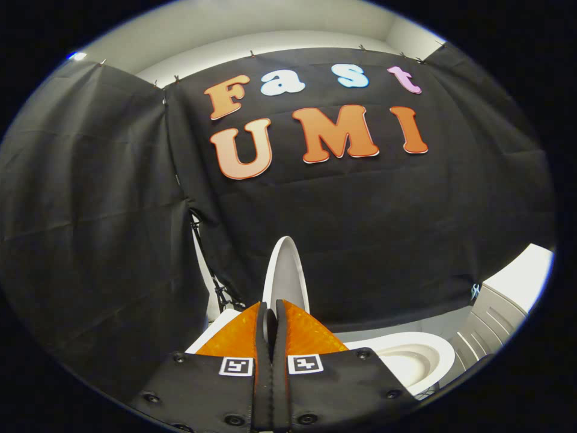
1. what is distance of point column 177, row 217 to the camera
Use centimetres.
About 102.5 centimetres.
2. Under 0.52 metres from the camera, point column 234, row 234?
No.
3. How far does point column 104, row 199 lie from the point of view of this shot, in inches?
Estimated at 22.0 inches.
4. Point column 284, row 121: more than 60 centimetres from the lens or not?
Yes.
